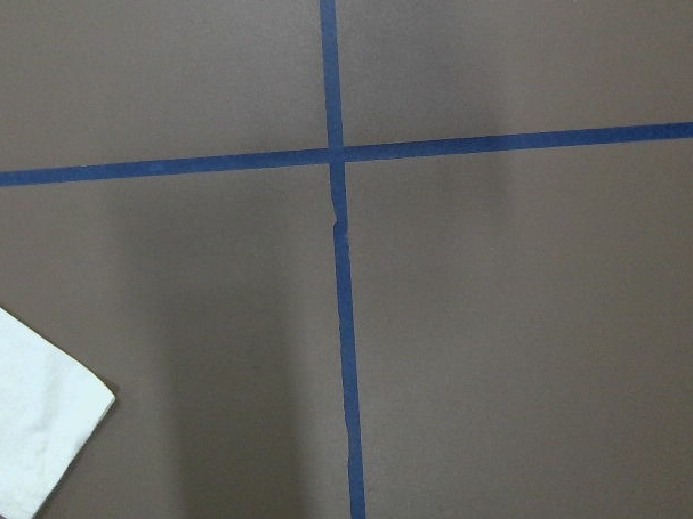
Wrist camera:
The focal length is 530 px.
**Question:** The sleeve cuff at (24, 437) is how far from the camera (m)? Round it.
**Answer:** 0.36 metres

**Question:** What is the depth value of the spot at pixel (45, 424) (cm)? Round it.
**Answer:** 36 centimetres

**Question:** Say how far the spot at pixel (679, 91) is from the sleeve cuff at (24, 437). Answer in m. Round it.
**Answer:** 0.49 metres

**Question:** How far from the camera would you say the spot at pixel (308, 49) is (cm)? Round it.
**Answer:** 35 centimetres

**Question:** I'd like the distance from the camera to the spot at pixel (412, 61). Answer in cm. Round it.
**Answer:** 34 centimetres

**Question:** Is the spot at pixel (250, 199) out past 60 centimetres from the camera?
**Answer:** No

